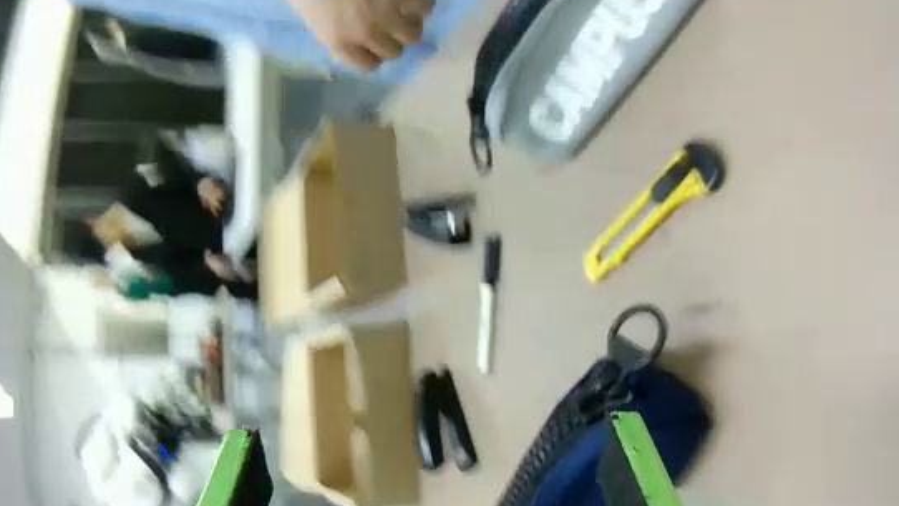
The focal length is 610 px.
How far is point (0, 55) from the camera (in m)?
4.372
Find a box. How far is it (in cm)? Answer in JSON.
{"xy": [357, 204], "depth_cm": 77.1}
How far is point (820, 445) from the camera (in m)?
0.266
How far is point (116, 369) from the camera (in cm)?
555.5
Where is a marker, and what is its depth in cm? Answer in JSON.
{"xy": [486, 316], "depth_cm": 58.4}
